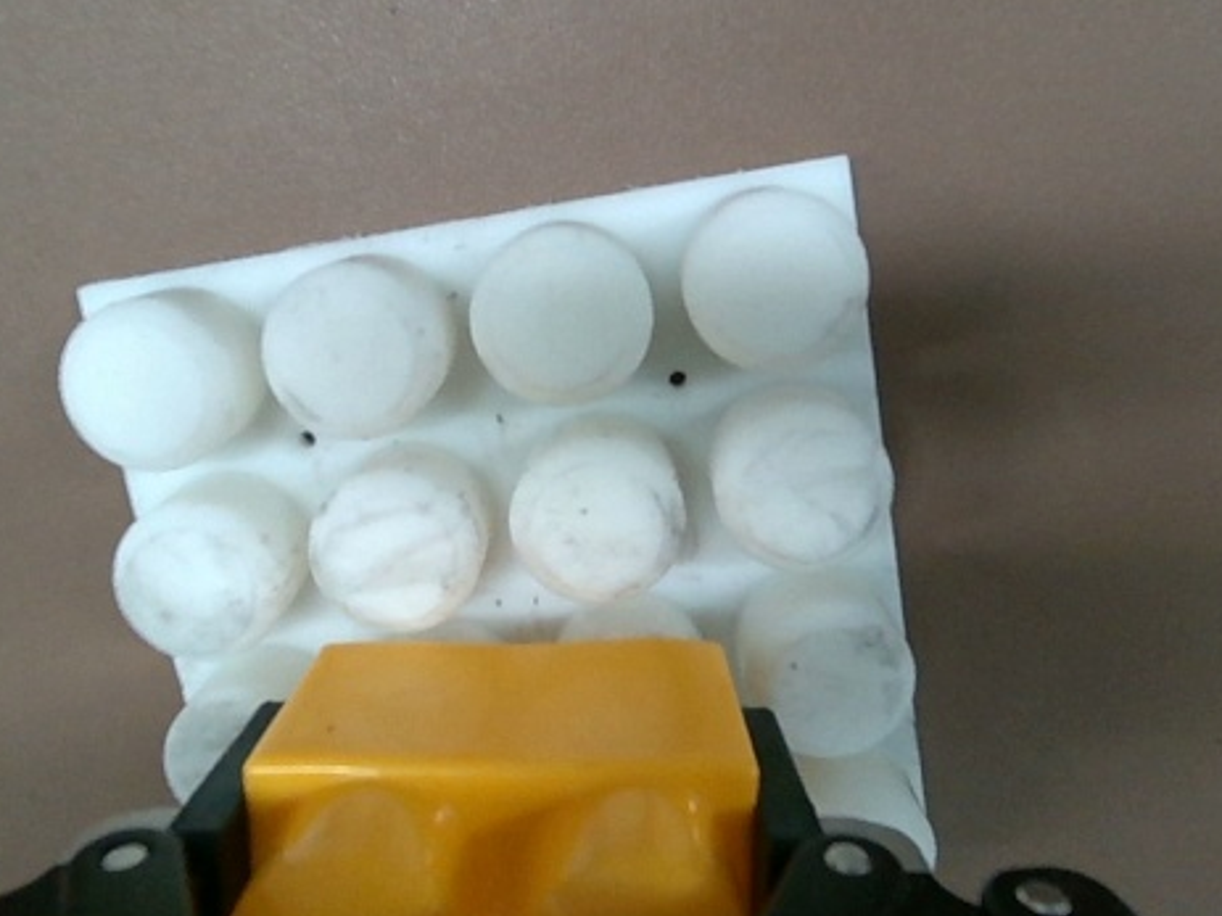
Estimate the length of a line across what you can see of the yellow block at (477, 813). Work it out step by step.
Real span ≈ 5.8 cm
Edge pixels: (249, 813), (756, 813)
Apparent span = 756 - 249 = 507 px
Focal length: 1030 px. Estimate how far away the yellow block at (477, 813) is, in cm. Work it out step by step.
Depth = focal length · real span / apparent span = 1030 · 5.8 / 507 = 11.8 cm
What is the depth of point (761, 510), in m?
0.143
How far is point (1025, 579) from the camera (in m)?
0.177
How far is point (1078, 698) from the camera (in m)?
0.182
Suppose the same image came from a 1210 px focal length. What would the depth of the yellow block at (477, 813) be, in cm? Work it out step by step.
Depth = focal length · real span / apparent span = 1210 · 5.8 / 507 = 13.8 cm
